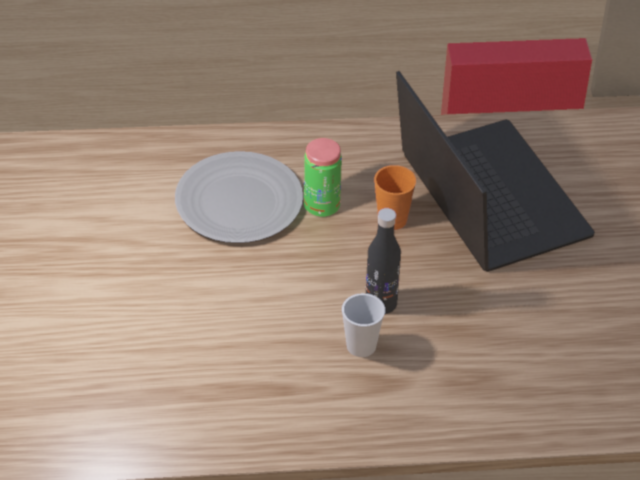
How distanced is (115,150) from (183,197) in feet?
0.68

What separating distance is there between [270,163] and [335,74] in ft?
5.49

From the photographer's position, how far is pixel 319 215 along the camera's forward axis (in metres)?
3.17

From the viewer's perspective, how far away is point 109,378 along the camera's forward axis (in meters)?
2.90

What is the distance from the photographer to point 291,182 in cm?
321.5

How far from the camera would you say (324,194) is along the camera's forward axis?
10.250 feet

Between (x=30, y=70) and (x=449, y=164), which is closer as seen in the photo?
(x=449, y=164)

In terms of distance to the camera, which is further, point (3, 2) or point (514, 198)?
point (3, 2)

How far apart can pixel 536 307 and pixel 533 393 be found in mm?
201

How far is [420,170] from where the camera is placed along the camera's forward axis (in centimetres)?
322.4

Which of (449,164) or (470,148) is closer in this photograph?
(449,164)

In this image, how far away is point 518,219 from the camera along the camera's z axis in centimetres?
316.1

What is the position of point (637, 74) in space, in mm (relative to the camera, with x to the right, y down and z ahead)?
(920, -479, 4772)

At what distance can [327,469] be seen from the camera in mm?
2771

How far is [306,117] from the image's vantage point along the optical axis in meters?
4.75

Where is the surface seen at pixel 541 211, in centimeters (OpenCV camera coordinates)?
(42.7, -5.5, 317.8)

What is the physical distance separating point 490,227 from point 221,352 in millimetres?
586
